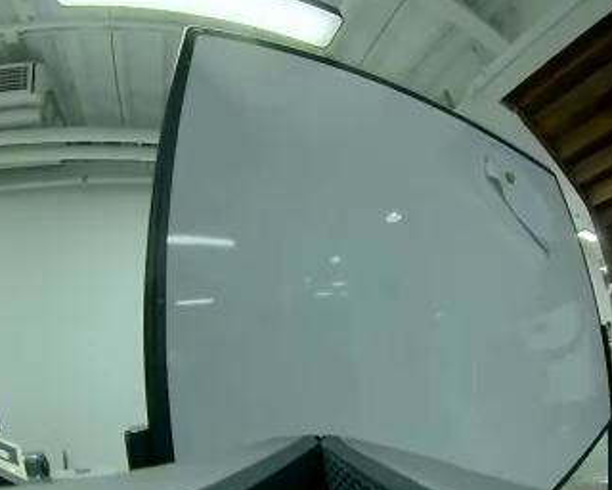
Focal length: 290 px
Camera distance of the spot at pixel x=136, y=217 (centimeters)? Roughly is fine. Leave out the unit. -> 192
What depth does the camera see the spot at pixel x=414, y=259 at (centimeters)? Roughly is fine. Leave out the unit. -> 44
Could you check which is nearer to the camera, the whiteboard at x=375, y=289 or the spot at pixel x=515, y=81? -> whiteboard at x=375, y=289
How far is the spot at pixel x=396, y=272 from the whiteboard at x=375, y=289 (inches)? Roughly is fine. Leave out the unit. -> 2
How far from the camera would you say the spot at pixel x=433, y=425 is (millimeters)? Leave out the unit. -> 337
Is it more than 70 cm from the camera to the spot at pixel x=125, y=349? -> Yes
